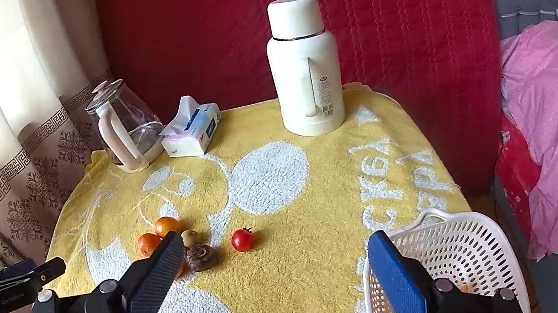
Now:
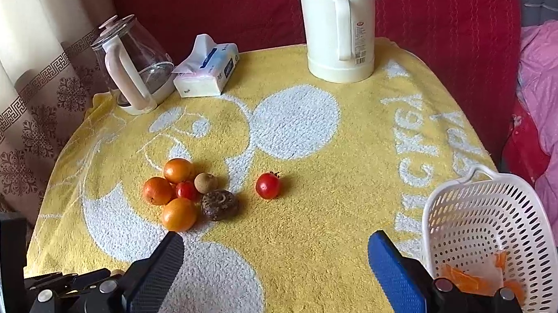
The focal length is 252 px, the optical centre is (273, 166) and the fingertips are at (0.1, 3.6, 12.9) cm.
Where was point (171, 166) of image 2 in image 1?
[161, 224]
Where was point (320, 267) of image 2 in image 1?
[287, 309]
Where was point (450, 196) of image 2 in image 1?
[412, 238]
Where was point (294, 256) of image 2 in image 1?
[265, 300]
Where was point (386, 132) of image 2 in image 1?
[351, 181]
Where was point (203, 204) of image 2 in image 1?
[187, 257]
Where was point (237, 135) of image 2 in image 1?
[218, 194]
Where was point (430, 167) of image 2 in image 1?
[394, 211]
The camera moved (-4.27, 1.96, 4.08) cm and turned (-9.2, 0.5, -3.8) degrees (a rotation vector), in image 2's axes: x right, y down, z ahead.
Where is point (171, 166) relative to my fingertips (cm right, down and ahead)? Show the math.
Match in image 1: (161, 224)
Lens distortion: too large to triangulate
Depth by eye ~ 31.3 cm
Right of the camera ~ -13.5 cm
Down from the camera ~ 0.0 cm
From the fingertips = (right, down, depth) - fingertips = (-13.5, 0.0, 31.3) - (0.1, 3.6, 12.9) = (-13.6, -3.6, 18.4) cm
If I closed now, would that point be between the fingertips? no
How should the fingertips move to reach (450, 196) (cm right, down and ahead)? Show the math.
Match in image 1: (412, 238)
Lens distortion: too large to triangulate
Depth by eye ~ 18.5 cm
Right of the camera ~ 16.0 cm
Down from the camera ~ 2.7 cm
From the fingertips = (right, down, depth) - fingertips = (16.0, 2.7, 18.5) - (0.1, 3.6, 12.9) = (15.9, -0.9, 5.6) cm
If I closed now, would that point be between the fingertips? no
